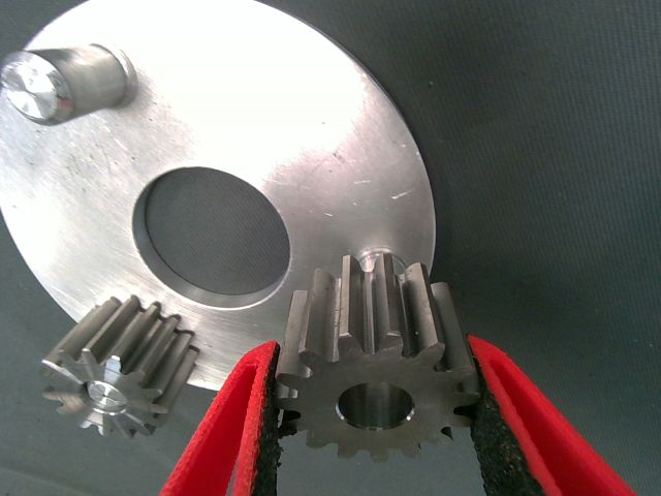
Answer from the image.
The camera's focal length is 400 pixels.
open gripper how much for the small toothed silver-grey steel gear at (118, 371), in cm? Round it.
around 4 cm
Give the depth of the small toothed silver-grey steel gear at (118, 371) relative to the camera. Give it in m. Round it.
around 0.12 m
